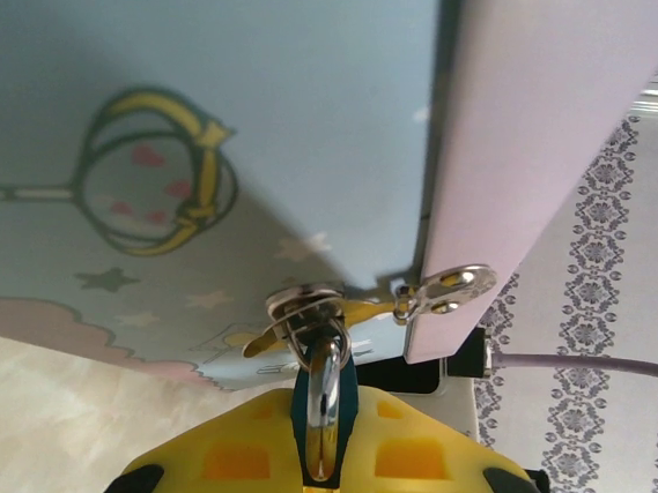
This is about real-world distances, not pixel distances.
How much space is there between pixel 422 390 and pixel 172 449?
0.153m

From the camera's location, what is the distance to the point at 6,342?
0.121 m

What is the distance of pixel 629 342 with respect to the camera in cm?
63.5

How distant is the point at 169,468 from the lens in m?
0.062

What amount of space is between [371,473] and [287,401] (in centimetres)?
2.7

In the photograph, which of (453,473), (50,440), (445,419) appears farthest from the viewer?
(445,419)

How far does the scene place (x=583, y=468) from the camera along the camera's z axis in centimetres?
61.8

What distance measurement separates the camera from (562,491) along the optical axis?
61.8 cm

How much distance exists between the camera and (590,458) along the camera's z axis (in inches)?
24.36

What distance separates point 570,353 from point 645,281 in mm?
147

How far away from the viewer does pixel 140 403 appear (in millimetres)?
189

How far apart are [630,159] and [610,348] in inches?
10.95

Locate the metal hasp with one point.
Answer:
(303, 306)

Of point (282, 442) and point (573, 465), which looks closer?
point (282, 442)

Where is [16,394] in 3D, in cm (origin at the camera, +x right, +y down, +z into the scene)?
(-9.0, 4.3, 12.7)

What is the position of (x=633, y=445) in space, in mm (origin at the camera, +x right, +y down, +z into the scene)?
(410, 268, 612)

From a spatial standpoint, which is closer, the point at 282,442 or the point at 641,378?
the point at 282,442

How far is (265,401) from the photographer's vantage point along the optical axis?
3.37 inches
